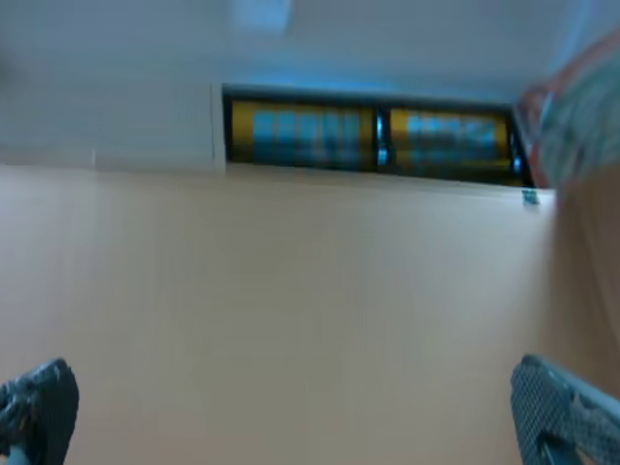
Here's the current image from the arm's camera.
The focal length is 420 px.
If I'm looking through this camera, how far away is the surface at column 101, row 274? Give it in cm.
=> Approx. 68 centimeters
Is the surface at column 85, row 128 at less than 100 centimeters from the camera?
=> No
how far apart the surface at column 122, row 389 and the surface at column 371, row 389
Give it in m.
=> Approx. 0.41 meters
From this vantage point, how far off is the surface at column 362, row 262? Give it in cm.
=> Approx. 82 centimeters
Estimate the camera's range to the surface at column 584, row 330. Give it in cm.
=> Approx. 92 centimeters
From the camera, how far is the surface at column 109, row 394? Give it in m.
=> Approx. 0.61 meters
